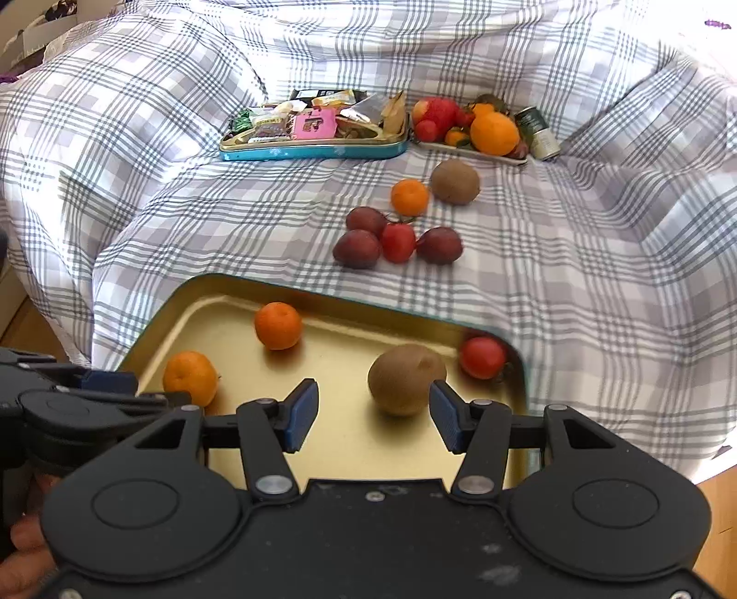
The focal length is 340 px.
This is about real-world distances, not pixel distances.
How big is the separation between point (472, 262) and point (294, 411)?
10.56 inches

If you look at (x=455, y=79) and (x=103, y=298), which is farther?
(x=455, y=79)

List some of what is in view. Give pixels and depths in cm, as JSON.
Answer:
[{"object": "tray", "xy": [350, 438], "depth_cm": 23.6}, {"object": "kiwi", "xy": [406, 379], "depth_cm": 22.3}, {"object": "tomato", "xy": [482, 357], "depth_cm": 25.8}]

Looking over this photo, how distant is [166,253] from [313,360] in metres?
0.226

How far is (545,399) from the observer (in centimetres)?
24.9

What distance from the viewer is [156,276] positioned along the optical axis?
317mm

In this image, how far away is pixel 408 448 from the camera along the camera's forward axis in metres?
0.232

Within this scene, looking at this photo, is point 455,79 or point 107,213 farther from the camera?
point 455,79

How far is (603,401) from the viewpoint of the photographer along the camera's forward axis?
0.797ft

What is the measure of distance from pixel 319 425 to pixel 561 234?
328mm

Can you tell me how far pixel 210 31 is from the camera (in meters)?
0.454

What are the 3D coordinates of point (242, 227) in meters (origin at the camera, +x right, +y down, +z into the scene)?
(-0.154, -0.084, 0.364)

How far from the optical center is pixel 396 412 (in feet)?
0.765

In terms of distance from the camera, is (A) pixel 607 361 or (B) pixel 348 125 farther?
(B) pixel 348 125

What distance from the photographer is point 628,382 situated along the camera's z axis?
24.4 cm

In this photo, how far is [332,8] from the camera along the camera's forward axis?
45.5cm

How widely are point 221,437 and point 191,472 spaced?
3.1 centimetres

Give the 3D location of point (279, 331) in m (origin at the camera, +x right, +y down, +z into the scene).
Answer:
(-0.077, 0.023, 0.262)
